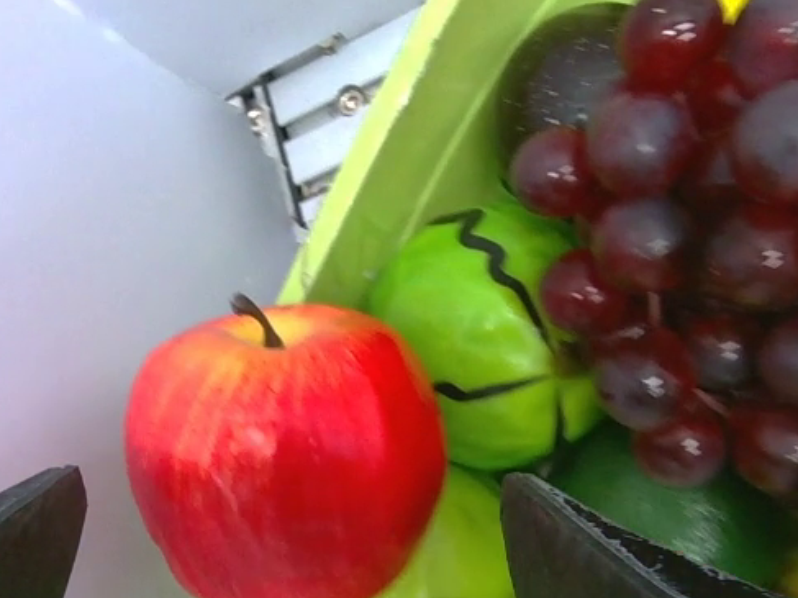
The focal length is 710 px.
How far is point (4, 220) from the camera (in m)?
0.195
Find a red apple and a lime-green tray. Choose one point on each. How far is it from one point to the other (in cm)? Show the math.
Red apple: pixel (284, 448), depth ≈ 13.9 cm
Lime-green tray: pixel (420, 171), depth ≈ 21.8 cm
Offset across the image ≈ 8.6 cm
Depth offset = 21.8 − 13.9 = 7.9 cm
Straight-line distance = √(offset across the image² + depth offset²) = √(8.6² + 7.9²) = 11.7 cm
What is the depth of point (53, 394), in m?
0.192
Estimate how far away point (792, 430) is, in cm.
14.8
